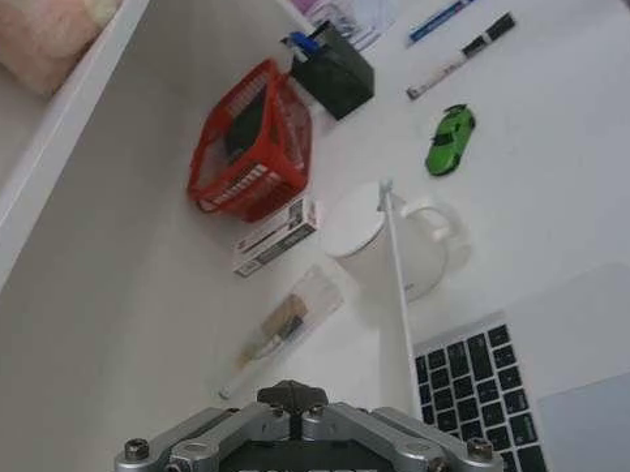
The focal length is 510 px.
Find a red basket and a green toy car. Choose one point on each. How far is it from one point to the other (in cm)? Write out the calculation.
Red basket: pixel (249, 185), depth ≈ 75.1 cm
Green toy car: pixel (458, 124), depth ≈ 55.7 cm
Gap in the image plane ≈ 23.6 cm
Depth gap = 75.1 - 55.7 = 19.4 cm
Distance = √(gap in the image plane² + depth gap²) = √(23.6² + 19.4²) = 30.6 cm
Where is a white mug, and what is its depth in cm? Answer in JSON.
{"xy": [354, 232], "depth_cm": 47.3}
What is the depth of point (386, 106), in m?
0.719
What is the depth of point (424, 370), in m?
0.448
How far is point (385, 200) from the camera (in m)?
0.455
